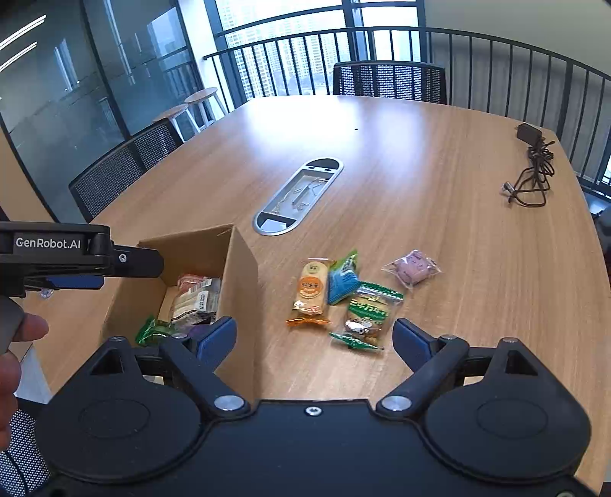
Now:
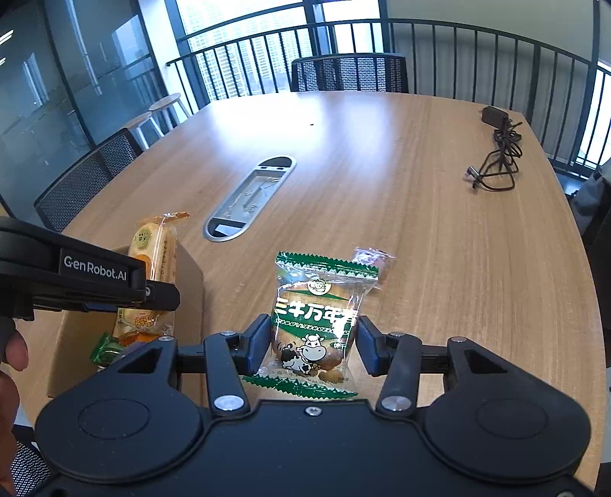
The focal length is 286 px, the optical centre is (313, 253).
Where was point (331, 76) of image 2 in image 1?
[371, 82]
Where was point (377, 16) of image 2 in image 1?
[415, 24]
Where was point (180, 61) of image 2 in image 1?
[217, 56]
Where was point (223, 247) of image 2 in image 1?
[273, 241]
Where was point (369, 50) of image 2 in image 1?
[408, 58]
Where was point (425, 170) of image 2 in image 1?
[465, 182]
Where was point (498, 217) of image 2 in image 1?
[531, 231]
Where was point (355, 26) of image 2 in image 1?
[394, 33]
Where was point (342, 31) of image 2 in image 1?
[381, 37]
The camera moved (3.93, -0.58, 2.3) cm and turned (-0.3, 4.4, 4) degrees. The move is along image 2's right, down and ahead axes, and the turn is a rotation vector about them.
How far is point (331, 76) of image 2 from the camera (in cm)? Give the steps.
Match in image 1: (371, 82)
Lens distortion: too large to triangulate
Estimated depth ≈ 93.5 cm
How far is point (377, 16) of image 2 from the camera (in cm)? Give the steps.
Match in image 1: (415, 24)
Lens distortion: too large to triangulate
Estimated depth ≈ 123.4 cm
